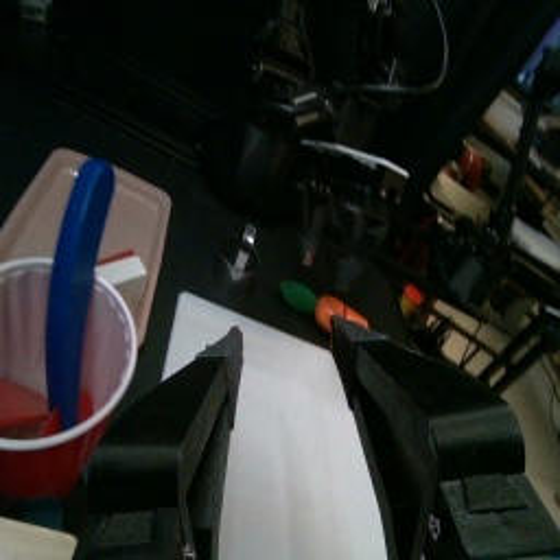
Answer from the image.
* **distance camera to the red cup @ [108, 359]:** 9.2 in
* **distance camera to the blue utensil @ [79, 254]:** 8.0 in
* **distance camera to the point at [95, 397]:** 9.5 in
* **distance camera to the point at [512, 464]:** 2.8 in
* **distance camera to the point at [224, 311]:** 16.2 in
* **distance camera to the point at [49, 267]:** 8.5 in
